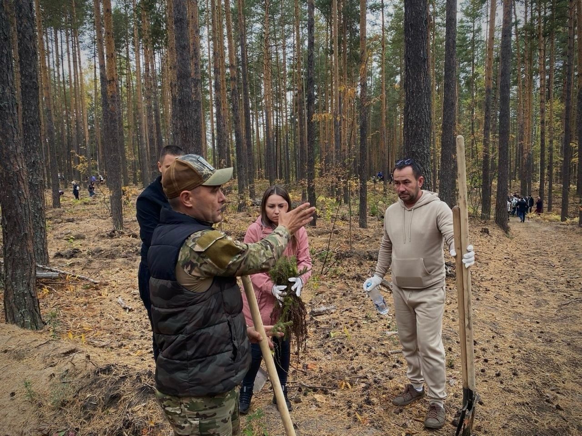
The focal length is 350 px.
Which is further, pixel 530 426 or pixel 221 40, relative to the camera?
pixel 221 40

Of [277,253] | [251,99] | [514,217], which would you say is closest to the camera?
[277,253]

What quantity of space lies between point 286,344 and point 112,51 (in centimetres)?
1279

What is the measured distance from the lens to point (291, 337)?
3590mm

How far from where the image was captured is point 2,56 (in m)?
4.66

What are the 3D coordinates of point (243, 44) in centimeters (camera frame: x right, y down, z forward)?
(-242, -876, 1755)

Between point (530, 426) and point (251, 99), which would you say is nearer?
point (530, 426)

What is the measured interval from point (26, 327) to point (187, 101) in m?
5.09

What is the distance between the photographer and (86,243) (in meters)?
11.4

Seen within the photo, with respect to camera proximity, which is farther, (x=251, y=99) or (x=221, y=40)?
(x=251, y=99)

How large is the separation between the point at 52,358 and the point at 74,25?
28.8 metres

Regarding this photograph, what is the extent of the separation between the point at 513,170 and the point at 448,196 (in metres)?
40.3

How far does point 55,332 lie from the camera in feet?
17.2

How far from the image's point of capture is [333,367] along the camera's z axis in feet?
15.1

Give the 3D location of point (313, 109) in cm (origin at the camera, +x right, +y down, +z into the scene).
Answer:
(87, -430, 1380)

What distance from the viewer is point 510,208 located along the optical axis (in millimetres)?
21469

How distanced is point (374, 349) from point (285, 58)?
2669 centimetres

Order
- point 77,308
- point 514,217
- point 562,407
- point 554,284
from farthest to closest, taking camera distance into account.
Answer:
point 514,217
point 554,284
point 77,308
point 562,407

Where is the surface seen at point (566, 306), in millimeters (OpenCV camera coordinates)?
(5521, 1783, 6984)

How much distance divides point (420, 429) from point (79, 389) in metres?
3.41

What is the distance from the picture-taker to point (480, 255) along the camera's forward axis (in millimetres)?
10875

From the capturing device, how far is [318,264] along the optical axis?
9414 millimetres

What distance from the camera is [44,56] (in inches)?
742
